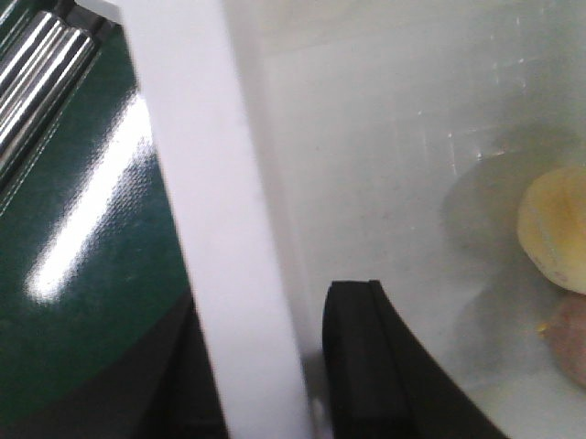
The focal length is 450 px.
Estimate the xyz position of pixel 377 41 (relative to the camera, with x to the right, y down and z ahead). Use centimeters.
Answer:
(6.2, -10.2, 29.3)

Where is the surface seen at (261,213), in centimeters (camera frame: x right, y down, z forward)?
(-0.4, 0.2, 8.2)

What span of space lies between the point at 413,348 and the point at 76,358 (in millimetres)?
369

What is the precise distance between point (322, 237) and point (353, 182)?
0.041 metres

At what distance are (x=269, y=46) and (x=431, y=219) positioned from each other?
0.152 metres

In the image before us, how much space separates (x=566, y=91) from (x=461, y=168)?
0.082 meters

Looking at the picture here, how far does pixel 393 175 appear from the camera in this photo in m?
0.299

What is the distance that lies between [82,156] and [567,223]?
0.380m

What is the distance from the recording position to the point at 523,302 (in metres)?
0.298

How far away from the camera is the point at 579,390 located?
0.881ft

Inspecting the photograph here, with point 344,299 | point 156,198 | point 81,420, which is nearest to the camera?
point 81,420

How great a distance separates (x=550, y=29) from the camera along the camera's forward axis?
0.959ft

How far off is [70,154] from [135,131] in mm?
62

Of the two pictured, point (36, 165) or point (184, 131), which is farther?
point (36, 165)

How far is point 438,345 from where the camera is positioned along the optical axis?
299 mm

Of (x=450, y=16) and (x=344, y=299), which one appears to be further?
(x=450, y=16)

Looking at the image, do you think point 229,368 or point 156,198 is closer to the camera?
point 229,368

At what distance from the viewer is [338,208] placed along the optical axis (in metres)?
0.298

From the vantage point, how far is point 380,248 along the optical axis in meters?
0.300

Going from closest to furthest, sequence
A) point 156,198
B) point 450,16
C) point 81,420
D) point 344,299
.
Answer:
1. point 81,420
2. point 344,299
3. point 450,16
4. point 156,198

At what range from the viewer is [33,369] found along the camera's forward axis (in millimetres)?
380

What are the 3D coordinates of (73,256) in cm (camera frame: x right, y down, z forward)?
(-17.9, 4.9, 39.6)

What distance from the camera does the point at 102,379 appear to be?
72mm
